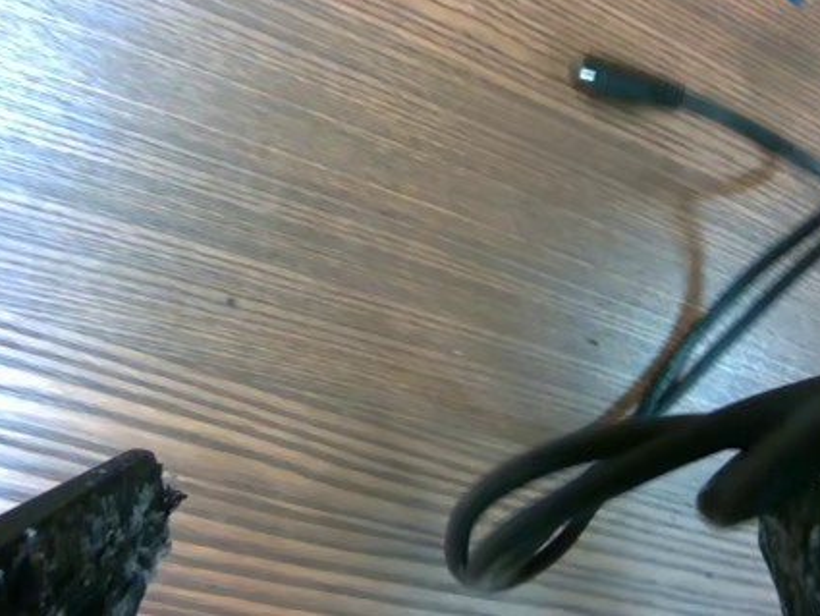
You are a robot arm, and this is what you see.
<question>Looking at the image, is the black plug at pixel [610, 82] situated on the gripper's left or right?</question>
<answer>Right</answer>
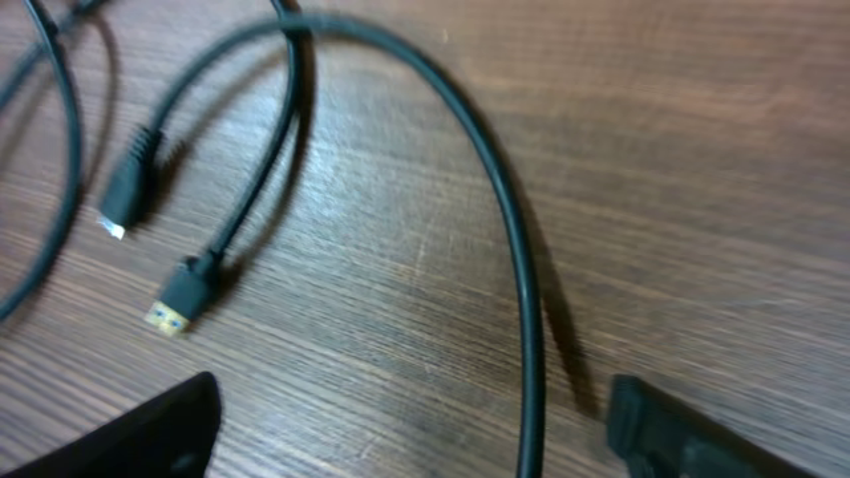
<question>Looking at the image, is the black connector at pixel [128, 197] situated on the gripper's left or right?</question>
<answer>Left</answer>
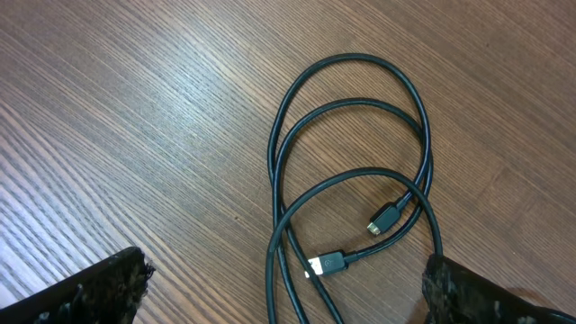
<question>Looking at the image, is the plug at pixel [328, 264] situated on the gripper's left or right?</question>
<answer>Right</answer>
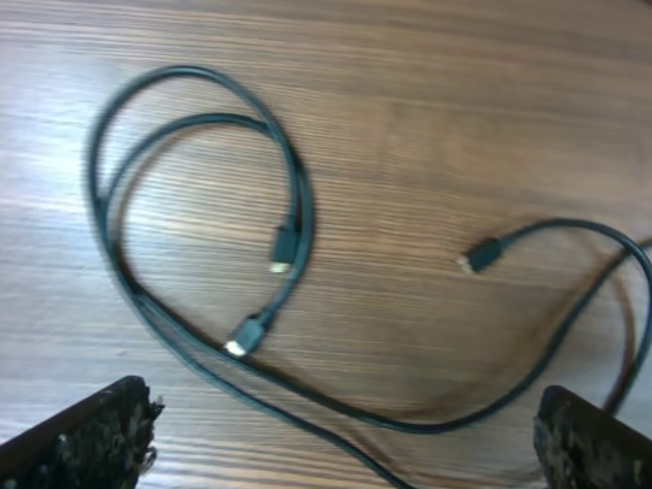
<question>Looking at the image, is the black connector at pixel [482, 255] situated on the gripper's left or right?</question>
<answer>Right</answer>
